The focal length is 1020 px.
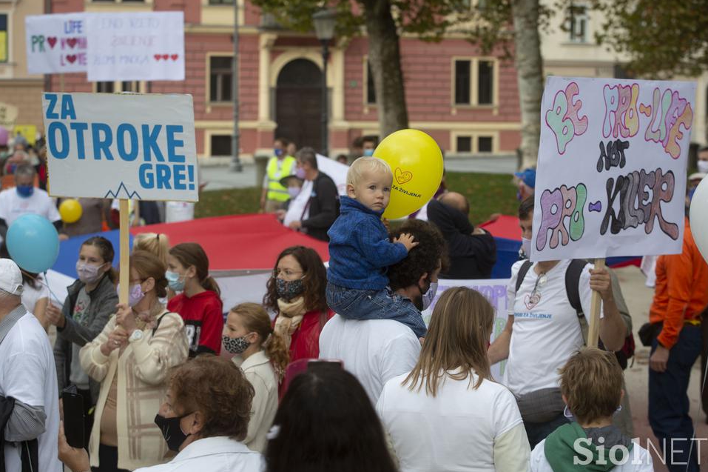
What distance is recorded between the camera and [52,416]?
4.46 meters

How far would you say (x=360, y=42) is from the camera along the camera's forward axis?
131 ft

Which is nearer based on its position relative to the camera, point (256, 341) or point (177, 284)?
point (256, 341)

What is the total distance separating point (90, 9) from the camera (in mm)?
38559

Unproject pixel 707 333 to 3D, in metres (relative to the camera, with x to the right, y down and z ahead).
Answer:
(2.71, 0.75, 7.79)

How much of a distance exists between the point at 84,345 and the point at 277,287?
1122 mm

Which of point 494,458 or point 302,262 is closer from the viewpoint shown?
point 494,458

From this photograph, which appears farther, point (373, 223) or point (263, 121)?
point (263, 121)

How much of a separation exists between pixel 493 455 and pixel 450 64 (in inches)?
1510

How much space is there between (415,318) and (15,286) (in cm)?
171

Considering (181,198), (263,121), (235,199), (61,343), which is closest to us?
(181,198)

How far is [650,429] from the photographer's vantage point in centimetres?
771

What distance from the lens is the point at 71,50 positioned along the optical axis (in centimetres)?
1443

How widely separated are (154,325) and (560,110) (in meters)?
2.26

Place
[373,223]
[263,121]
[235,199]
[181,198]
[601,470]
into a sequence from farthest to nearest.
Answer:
[263,121], [235,199], [181,198], [373,223], [601,470]

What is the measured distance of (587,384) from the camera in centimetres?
371

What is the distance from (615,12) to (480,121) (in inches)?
780

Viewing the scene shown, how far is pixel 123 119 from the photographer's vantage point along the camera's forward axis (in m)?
5.16

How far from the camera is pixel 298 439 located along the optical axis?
2.56m

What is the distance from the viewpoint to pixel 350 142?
129 feet

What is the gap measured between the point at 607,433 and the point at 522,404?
1303mm

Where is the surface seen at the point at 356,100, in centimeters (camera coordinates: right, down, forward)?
(12, -533, 4009)

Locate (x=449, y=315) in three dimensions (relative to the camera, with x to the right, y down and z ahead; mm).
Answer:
(351, 291, 3746)
